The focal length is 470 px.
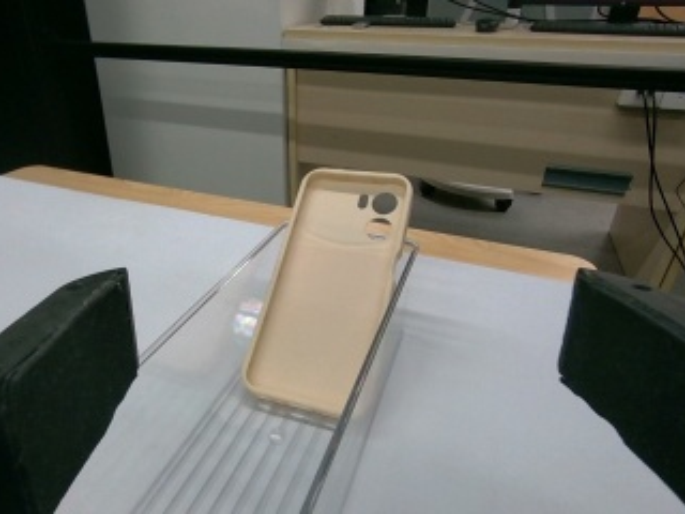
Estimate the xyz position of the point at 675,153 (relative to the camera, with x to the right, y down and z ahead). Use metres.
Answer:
(0.838, -0.263, 1.242)

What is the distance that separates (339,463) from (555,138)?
1298 mm

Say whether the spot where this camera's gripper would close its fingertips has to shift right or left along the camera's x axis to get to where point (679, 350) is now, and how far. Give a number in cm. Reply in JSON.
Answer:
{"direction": "right", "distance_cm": 5.0}

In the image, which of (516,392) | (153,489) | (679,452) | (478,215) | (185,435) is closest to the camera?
(679,452)

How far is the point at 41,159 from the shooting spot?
4.770ft

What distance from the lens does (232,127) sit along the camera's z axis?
5.259 ft

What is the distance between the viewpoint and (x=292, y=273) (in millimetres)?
314

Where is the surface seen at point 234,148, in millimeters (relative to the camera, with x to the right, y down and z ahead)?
(-391, -389, 1644)

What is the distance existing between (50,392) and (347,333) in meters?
0.235

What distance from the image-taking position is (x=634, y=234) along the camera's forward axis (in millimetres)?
1620

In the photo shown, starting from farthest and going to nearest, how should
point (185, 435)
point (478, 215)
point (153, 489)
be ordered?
1. point (478, 215)
2. point (185, 435)
3. point (153, 489)

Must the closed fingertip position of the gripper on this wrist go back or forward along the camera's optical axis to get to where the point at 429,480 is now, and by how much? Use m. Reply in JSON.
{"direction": "forward", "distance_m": 0.130}

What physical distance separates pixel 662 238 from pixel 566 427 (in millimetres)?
1387

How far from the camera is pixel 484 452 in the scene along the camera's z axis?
261mm

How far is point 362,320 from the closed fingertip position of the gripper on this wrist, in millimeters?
184

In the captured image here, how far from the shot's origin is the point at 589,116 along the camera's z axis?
4.155ft

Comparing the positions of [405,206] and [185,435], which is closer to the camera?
[185,435]

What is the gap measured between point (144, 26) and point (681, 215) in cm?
171.6

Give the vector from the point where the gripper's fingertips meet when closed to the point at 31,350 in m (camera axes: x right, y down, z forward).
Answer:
(-0.042, 0.004, -0.053)

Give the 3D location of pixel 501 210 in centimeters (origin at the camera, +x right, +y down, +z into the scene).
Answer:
(67.7, -19.7, 205.1)

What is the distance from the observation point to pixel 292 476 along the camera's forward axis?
0.784ft

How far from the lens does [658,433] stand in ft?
0.250

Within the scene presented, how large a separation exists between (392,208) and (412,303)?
3.63 inches

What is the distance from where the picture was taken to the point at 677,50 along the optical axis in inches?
44.25

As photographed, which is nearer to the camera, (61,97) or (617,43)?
(617,43)

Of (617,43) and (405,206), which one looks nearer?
(405,206)

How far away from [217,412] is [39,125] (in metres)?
1.525
